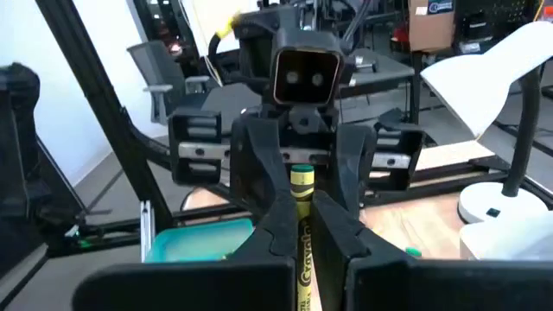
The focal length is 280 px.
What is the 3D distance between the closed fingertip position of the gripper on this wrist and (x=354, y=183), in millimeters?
51

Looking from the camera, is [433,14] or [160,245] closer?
[160,245]

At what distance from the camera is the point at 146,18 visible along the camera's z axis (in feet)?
10.335

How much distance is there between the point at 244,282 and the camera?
3.4 centimetres

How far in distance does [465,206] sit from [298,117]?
0.448 m

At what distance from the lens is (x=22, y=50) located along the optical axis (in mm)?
2145

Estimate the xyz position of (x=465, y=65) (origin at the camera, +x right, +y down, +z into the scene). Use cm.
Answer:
(26.3, -12.9, 39.8)

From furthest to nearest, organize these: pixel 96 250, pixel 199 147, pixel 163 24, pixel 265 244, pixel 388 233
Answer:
pixel 163 24 > pixel 96 250 > pixel 388 233 > pixel 199 147 > pixel 265 244

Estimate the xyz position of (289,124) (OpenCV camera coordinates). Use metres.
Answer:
(0.006, -0.022, 0.206)

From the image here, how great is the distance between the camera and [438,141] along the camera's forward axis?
7.612 ft

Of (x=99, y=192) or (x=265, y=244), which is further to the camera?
(x=99, y=192)

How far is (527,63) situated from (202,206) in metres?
0.656

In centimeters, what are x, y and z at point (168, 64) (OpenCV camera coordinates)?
(-111.1, -88.6, 271.9)

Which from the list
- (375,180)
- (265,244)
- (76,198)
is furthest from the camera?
(76,198)

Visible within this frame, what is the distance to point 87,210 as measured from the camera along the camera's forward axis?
2369mm

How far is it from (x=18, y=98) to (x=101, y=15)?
2798mm

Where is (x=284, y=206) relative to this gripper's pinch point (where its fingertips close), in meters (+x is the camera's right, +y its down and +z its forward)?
(-0.010, -0.002, -0.021)

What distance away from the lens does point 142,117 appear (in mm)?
3142

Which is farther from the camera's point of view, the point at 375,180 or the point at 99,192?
the point at 99,192

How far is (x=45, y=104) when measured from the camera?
2.311m

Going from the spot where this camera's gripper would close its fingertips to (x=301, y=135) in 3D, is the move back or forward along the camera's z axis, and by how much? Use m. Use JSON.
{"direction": "forward", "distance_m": 0.096}

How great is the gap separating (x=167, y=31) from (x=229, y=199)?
3.311 metres

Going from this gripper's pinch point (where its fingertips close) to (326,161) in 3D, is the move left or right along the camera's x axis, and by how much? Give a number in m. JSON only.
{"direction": "right", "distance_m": 0.022}

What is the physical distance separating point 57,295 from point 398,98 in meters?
3.402

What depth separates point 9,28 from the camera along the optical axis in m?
2.066

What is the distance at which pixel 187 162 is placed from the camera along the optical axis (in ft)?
0.670

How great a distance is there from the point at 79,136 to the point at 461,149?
3.133m
